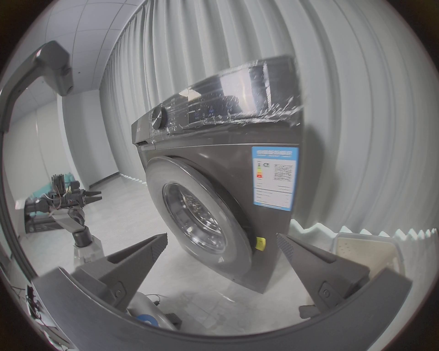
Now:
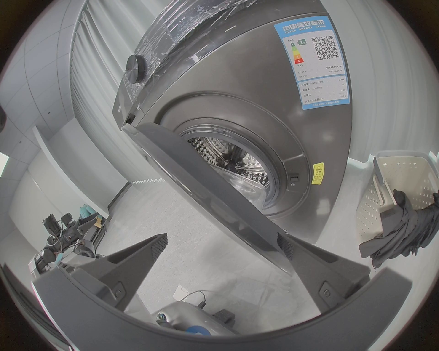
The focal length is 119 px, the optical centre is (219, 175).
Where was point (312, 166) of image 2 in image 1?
[256, 237]
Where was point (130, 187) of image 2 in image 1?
[118, 177]
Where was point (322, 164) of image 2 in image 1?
[263, 238]
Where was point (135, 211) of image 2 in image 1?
[114, 203]
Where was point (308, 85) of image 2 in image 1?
[261, 192]
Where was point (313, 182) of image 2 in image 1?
[256, 247]
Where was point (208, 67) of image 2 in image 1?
[204, 152]
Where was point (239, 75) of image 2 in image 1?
[220, 168]
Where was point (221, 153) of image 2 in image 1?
hidden
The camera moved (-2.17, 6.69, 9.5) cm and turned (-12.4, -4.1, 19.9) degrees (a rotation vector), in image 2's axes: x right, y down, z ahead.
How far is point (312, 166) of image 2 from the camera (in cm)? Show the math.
In image 1: (256, 237)
Lens distortion: too large to triangulate
Depth: about 18.0 cm
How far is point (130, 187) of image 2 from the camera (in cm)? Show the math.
In image 1: (118, 177)
Lens distortion: too large to triangulate
Depth: about 292.6 cm
